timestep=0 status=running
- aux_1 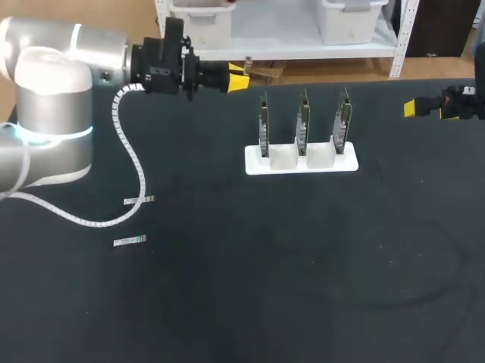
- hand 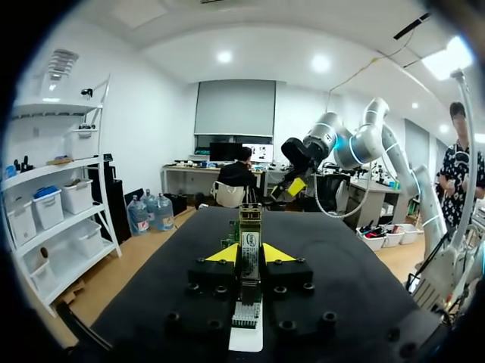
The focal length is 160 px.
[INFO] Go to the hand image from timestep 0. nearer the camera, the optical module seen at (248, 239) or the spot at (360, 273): optical module seen at (248, 239)
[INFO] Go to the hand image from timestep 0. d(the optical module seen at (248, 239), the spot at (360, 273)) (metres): 0.414
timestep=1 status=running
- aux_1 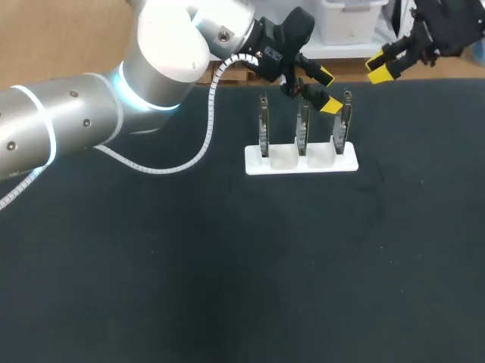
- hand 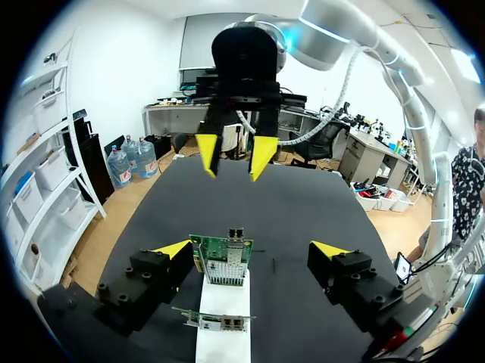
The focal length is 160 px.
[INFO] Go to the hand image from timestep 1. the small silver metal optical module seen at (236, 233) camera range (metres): 0.157
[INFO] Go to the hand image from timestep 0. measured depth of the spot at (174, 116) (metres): 2.650
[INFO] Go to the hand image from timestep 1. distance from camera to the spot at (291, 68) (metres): 2.171
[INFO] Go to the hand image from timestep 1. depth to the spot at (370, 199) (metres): 1.458
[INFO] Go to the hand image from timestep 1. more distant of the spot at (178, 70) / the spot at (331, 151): spot at (178, 70)
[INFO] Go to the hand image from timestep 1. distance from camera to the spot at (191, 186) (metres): 0.447
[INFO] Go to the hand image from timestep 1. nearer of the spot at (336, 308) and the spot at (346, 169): spot at (336, 308)
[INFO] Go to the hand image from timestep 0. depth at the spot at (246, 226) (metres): 0.111
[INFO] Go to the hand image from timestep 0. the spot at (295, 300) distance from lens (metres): 0.056
